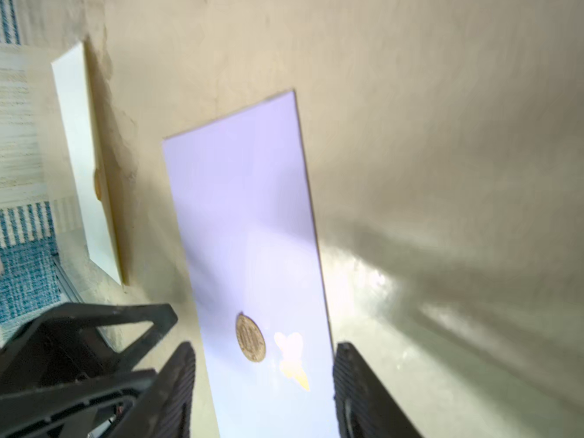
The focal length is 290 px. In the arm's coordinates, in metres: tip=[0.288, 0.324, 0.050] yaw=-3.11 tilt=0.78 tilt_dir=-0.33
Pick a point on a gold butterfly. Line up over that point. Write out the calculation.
Gold butterfly: pixel (288, 343)
Spot straight below the gripper: (328, 315)
Offset right in the picture ~ -0.022 m
Offset up in the picture ~ -0.024 m
Picture right, in the arm's axes = (cos(yaw), sin(yaw)) = (cos(-3.11), sin(-3.11)) = (-1.000, -0.032)
Picture up, in the arm's axes = (-sin(yaw), cos(yaw)) = (0.032, -1.000)
Move = offset right * picture right + offset up * picture up = -0.022 * (-1.000, -0.032) + (-0.024) * (0.032, -1.000) = (0.021, 0.025) m
Target = tip + move = (0.288, 0.324) + (0.021, 0.025) = (0.309, 0.349) m
Length of the move = sqrt(0.021**2 + 0.025**2) = 0.033 m
Lined up before moving (within 0.02 m)? 0.033 >= 0.02, so no
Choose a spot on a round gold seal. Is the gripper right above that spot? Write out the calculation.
Round gold seal: pixel (251, 339)
Spot straight below the gripper: (328, 315)
Offset right in the picture ~ -0.048 m
Offset up in the picture ~ -0.036 m
Picture right, in the arm's axes = (cos(yaw), sin(yaw)) = (cos(-3.11), sin(-3.11)) = (-1.000, -0.032)
Picture up, in the arm's axes = (-sin(yaw), cos(yaw)) = (0.032, -1.000)
Move = offset right * picture right + offset up * picture up = -0.048 * (-1.000, -0.032) + (-0.036) * (0.032, -1.000) = (0.047, 0.038) m
Target = tip + move = (0.288, 0.324) + (0.047, 0.038) = (0.335, 0.362) m
Length of the move = sqrt(0.047**2 + 0.038**2) = 0.060 m
Lined up (within 0.02 m)? 0.060 >= 0.02, so no
